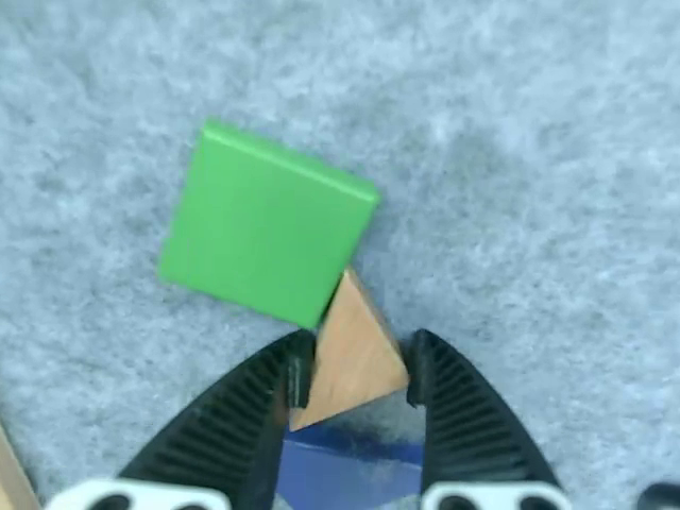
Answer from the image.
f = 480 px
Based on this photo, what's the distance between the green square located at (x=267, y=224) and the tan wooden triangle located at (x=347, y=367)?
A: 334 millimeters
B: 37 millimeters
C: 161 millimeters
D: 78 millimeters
B
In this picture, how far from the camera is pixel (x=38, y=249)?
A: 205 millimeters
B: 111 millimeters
B
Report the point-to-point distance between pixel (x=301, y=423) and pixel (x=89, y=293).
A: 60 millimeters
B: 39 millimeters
A
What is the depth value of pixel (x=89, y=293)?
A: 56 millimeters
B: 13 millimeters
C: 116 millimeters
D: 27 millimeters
C
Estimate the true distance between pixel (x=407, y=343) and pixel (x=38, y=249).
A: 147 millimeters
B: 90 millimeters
B
